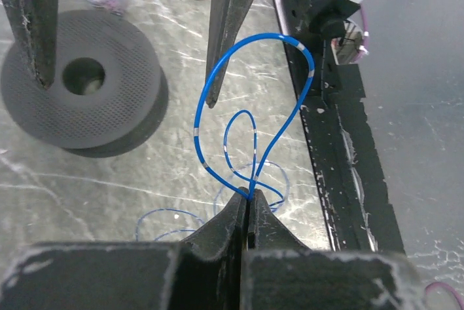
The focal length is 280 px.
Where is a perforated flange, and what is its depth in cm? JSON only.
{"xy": [97, 114], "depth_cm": 36.9}
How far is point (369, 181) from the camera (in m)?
0.47
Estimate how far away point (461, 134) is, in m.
0.52
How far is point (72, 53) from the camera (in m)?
0.38
